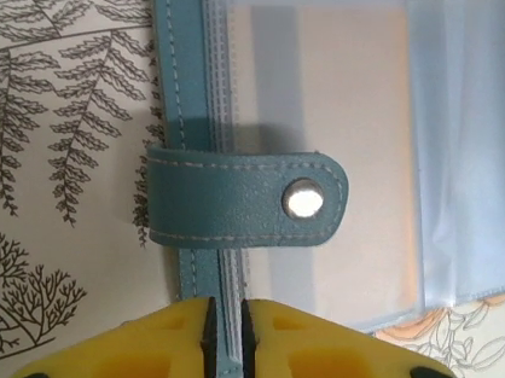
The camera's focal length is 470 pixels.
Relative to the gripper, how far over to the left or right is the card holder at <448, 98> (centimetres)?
right: 7 cm

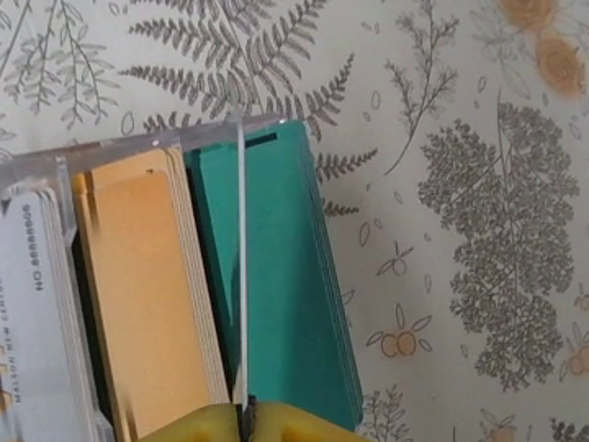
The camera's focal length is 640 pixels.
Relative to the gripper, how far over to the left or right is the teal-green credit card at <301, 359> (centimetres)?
right: 2 cm

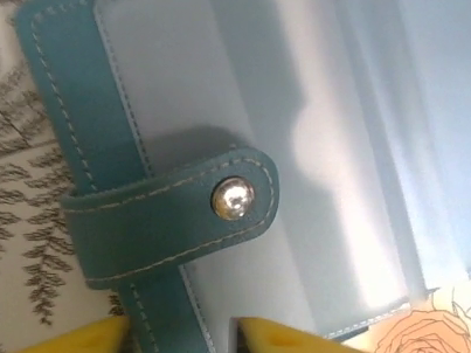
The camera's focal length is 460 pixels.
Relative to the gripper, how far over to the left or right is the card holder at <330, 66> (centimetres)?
right: 3 cm

